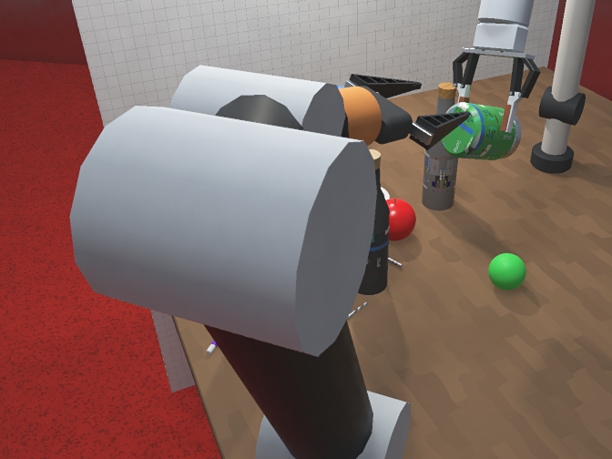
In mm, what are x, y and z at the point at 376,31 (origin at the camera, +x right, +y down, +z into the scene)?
(162, -455, 1468)

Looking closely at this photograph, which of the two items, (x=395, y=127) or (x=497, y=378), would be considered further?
(x=497, y=378)

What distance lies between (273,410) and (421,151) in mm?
990

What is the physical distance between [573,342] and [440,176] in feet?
1.239

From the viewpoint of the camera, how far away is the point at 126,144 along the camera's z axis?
1.010ft

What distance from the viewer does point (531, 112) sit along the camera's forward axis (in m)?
1.486

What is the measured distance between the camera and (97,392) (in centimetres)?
184.9

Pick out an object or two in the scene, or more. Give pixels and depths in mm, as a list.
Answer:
- bottle [440, 162]: 1113 mm
- ball [506, 271]: 949 mm
- jar [482, 134]: 856 mm

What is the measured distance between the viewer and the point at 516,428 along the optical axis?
2.549 ft

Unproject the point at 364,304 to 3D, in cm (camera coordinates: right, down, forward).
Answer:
(8.9, 11.4, 96.9)

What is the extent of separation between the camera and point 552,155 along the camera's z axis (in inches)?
49.14

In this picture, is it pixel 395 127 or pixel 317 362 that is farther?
pixel 395 127

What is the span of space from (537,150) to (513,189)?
11.6 cm

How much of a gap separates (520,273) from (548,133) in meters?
0.410

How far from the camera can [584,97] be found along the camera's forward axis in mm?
1195

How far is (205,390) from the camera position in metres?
0.856

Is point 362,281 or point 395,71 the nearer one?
point 362,281

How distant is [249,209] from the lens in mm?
275
